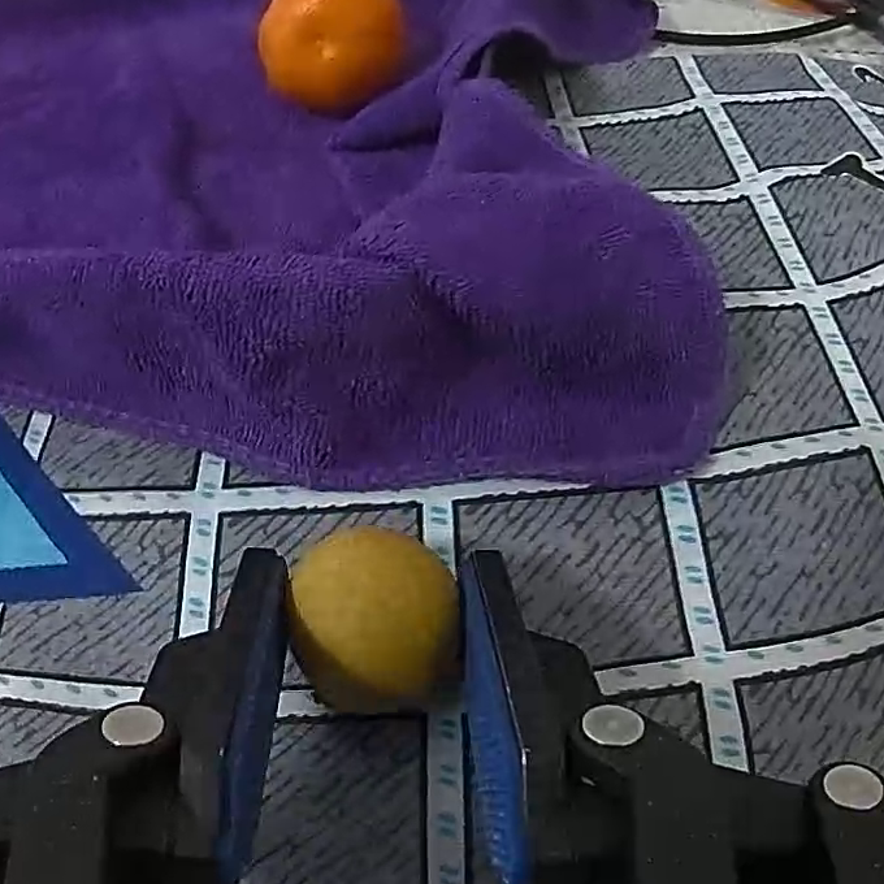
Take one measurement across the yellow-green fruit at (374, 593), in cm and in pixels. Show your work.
Real span ≈ 2.6 cm
Edge pixels: (373, 527), (377, 708)
Span in pixels = √((377 - 373)² + (708 - 527)²) = 181 px
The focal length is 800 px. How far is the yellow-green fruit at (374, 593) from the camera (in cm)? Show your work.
Distance from the camera = focal length · real span / span in pixels = 800 · 2.6 / 181 = 11.5 cm
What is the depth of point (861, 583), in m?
0.11
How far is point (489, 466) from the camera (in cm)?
14.0
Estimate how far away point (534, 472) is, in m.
0.14
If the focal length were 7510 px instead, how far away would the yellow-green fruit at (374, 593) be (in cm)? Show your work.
Distance from the camera = focal length · real span / span in pixels = 7510 · 2.6 / 181 = 107.9 cm
